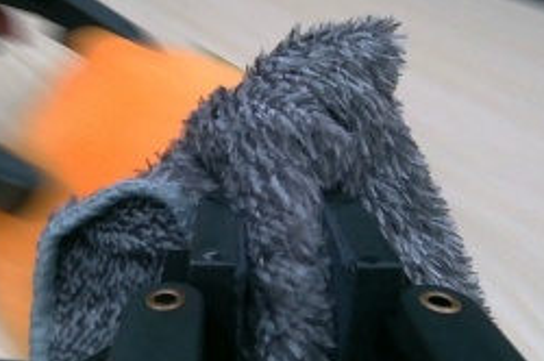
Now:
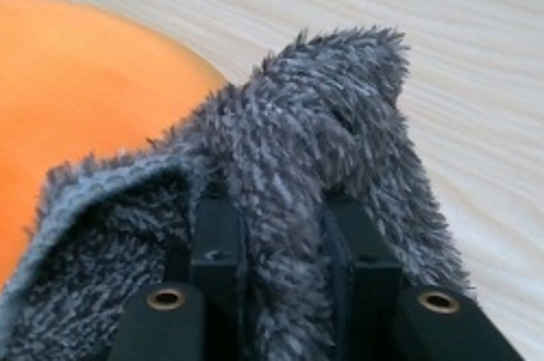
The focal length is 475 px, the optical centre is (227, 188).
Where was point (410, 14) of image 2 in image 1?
[415, 102]
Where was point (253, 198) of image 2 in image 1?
moved
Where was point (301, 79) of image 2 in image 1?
moved
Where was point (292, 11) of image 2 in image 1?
hidden
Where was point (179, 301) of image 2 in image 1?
on the gripper
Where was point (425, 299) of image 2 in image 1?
on the gripper
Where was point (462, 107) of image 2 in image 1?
[455, 194]
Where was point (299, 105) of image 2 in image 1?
moved
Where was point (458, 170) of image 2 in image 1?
hidden
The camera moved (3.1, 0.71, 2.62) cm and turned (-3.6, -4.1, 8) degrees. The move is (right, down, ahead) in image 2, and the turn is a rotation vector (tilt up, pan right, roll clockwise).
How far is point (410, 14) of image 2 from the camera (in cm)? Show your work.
Match in image 1: (415, 102)
Lens distortion: small
Without the rotation = (415, 102) rotated by (3.6, 4.1, -8) degrees = (442, 39)
Shift in x = 442 - 410 = 32 px
Pixels from centre = 442 - 227 = 215 px
Depth = (focal length × move right - pixels from centre × move ahead) / shift = (475 × 3.1 - 215 × 2.62) / 32 = (1472.5 - 563.3) / 32 = 909.2 / 32 = 28.4 cm
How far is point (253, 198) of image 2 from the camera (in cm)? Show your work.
Match in image 1: it moved, so can't triangulate
Depth ≈ 8.7 cm
